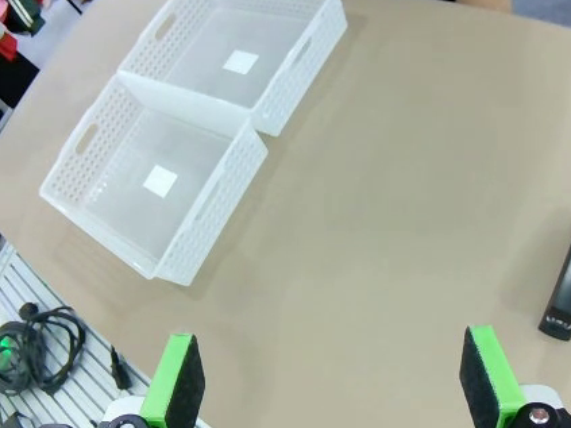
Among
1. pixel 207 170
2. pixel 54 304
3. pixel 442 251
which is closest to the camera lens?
pixel 442 251

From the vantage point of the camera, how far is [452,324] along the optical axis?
0.43 m

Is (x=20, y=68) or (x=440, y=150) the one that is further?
(x=20, y=68)

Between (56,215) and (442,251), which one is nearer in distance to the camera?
(442,251)

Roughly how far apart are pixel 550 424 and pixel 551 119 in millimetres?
461

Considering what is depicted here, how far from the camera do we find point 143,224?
645 mm

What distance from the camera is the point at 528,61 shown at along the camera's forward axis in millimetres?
504

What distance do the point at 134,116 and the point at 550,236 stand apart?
1.988 feet

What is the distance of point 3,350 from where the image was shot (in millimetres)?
844

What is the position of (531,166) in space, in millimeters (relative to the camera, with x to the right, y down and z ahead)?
(251, -48, 458)

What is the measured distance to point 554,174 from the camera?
444 mm

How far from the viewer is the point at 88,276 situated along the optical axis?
659 millimetres

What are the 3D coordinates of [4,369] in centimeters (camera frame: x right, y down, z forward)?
(-55.1, 30.1, 81.6)

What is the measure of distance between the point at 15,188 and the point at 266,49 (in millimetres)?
540

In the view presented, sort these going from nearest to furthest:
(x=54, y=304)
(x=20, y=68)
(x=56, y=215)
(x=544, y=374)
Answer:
1. (x=544, y=374)
2. (x=56, y=215)
3. (x=54, y=304)
4. (x=20, y=68)

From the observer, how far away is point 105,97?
69.1 centimetres

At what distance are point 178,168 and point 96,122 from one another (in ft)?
0.53

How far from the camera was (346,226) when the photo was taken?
0.52m

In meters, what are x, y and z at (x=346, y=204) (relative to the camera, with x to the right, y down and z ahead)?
(0.066, -0.010, 0.532)

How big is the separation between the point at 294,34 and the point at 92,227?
384 millimetres

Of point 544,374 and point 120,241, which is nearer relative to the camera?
point 544,374

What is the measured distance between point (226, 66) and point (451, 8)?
1.095 ft

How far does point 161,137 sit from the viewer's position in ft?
2.29
